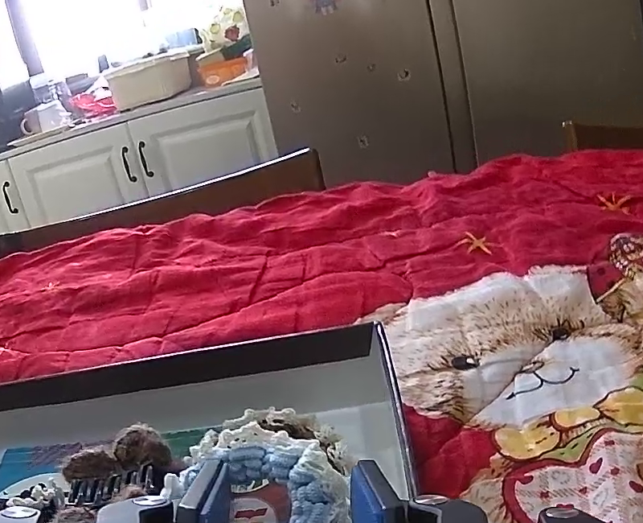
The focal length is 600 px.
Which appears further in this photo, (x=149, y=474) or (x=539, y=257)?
(x=539, y=257)

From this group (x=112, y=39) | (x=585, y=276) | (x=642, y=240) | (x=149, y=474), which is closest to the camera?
(x=149, y=474)

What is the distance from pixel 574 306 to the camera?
0.298 meters

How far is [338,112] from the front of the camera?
1316 millimetres

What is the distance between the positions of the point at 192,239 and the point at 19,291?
0.164m

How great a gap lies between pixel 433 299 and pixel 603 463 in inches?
6.27

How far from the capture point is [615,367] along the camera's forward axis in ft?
0.811

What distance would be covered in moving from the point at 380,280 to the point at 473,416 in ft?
0.464

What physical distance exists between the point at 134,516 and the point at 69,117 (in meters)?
1.936

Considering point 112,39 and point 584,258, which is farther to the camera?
point 112,39

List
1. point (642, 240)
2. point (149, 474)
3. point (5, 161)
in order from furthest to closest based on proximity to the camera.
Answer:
point (5, 161) > point (642, 240) > point (149, 474)

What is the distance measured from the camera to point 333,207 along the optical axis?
50.1 cm

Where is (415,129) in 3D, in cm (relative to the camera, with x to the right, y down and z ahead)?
(21.2, -29.8, 131.9)

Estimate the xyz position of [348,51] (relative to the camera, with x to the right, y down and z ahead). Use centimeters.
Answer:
(6.2, -46.3, 126.1)

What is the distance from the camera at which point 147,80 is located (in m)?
1.746

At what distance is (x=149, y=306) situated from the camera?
406mm

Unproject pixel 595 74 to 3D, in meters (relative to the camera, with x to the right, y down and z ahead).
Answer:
(0.632, -0.445, 1.243)

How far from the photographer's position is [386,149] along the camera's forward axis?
1.340 meters

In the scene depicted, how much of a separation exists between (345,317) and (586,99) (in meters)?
1.180

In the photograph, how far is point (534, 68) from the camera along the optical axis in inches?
49.20

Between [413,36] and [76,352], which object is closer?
[76,352]

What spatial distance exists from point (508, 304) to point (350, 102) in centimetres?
106.8

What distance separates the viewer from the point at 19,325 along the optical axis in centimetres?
42.8
